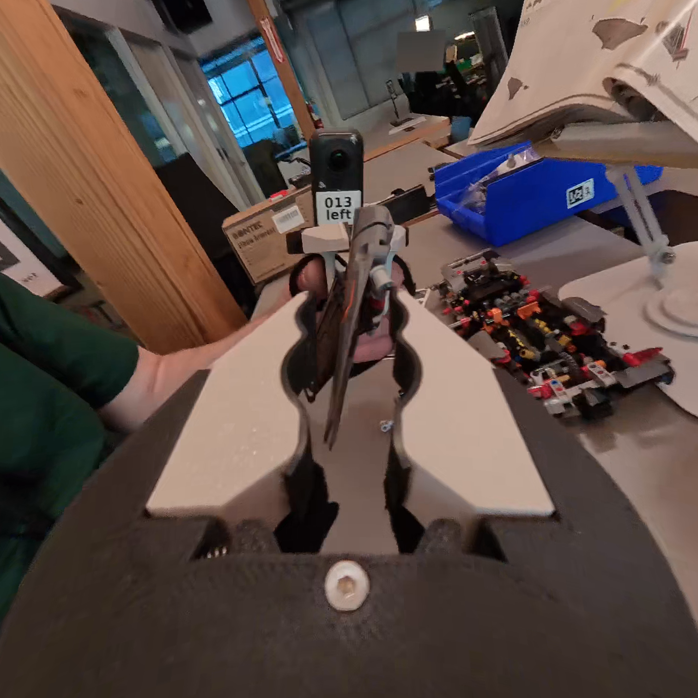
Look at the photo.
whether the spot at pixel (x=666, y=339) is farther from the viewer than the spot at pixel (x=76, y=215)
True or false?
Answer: False.
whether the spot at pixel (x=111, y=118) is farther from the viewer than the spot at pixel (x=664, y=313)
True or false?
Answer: True.
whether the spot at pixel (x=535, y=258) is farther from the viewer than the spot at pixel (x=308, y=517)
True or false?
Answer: True.
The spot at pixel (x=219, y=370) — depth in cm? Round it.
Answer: 9 cm.
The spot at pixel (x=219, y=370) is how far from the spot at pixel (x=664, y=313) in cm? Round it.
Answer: 40 cm.
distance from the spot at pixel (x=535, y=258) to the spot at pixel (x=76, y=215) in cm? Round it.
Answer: 81 cm.
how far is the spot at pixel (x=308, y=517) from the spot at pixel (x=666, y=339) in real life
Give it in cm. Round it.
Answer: 34 cm.
